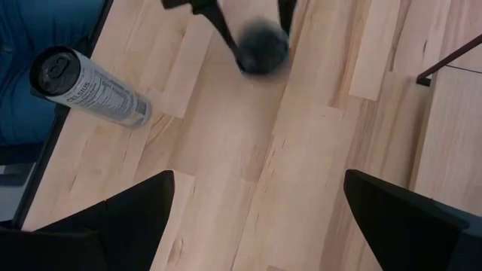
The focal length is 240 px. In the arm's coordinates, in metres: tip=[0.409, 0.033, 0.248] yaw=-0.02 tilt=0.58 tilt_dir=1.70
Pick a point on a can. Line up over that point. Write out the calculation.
Can: pixel (69, 80)
Going straight down, the gripper lands at: (264, 186)
Gap right in the picture ~ -0.191 m
Gap up in the picture ~ 0.101 m
Picture right, in the arm's axes = (cos(yaw), sin(yaw)) = (cos(-0.02), sin(-0.02)) = (1.000, -0.020)
Picture up, in the arm's axes = (-sin(yaw), cos(yaw)) = (0.020, 1.000)
Move = gap right * picture right + gap up * picture up = -0.191 * (1.000, -0.020) + 0.101 * (0.020, 1.000) = (-0.189, 0.105) m
New position = tip + move = (0.409, 0.033) + (-0.189, 0.105) = (0.220, 0.138) m
Length of the move = sqrt((-0.189)**2 + 0.105**2) = 0.216 m
Already lined up (within 0.02 m)? 0.216 >= 0.02, so no
